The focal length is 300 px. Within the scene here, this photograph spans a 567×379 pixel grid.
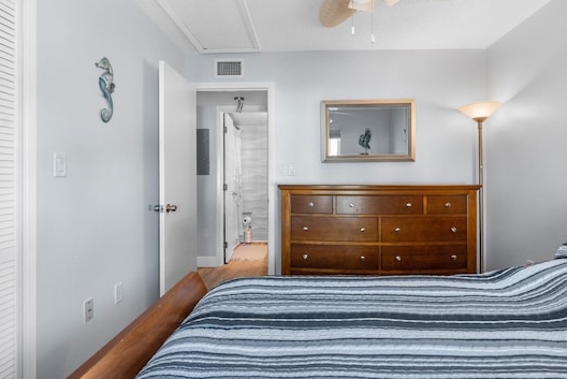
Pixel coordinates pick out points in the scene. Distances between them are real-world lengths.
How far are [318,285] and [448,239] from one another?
1.67 meters

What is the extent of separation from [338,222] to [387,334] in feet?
5.34

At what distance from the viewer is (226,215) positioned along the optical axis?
4193 millimetres

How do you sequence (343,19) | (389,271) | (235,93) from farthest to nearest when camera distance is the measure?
(235,93) > (389,271) > (343,19)

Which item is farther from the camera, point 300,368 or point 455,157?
point 455,157

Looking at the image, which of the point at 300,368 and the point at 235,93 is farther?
the point at 235,93

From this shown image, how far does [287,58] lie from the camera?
2.90 m

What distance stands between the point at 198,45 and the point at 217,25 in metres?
0.46

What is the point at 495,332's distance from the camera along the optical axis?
83cm

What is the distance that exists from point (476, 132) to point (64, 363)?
346 cm

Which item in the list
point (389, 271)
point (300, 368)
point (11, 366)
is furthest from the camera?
point (389, 271)

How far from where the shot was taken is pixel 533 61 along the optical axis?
2.13 meters

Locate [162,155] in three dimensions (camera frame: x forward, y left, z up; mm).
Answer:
(2281, 895, 261)

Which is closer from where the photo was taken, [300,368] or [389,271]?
[300,368]

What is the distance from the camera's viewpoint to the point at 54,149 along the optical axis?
1510 millimetres

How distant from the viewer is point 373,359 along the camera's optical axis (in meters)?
0.73

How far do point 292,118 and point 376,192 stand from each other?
1.11 m

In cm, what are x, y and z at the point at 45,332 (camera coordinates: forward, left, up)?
(149, 111, -66)

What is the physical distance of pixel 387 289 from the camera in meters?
1.16

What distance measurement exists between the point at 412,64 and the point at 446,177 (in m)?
1.13

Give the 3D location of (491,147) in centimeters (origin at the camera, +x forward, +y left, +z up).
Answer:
(271, -193, 39)

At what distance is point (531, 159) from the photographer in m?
2.20

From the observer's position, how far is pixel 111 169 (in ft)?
6.37
